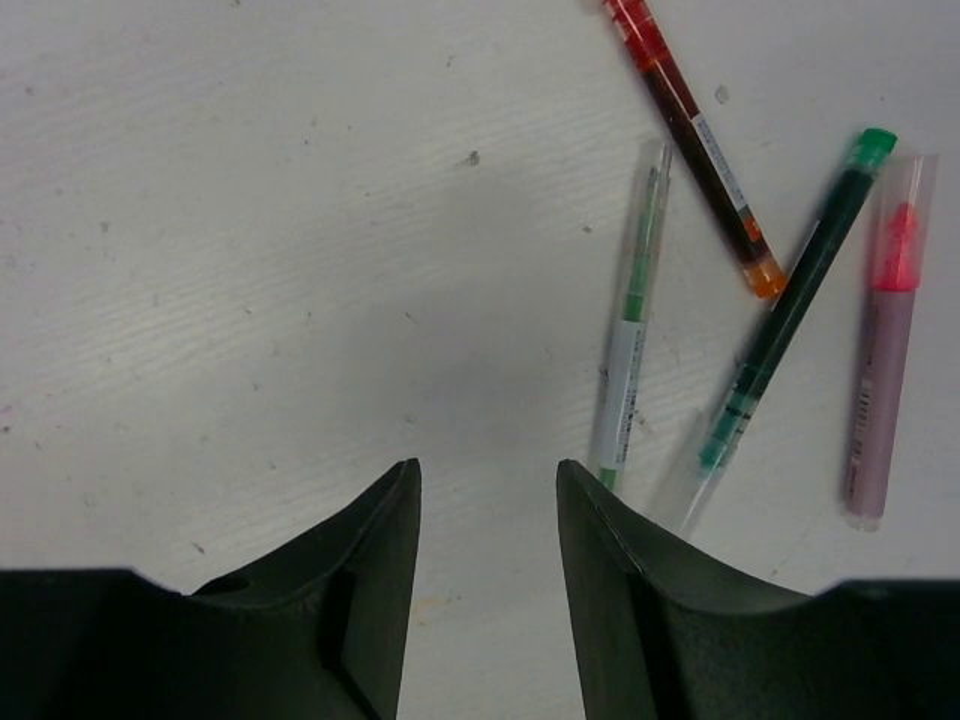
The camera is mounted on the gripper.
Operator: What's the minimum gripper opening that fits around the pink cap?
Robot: Approximately 0.014 m
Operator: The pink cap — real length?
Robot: Approximately 0.040 m
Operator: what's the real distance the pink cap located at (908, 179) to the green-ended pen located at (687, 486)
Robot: Approximately 0.116 m
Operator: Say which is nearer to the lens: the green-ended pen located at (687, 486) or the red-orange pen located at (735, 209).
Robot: The red-orange pen
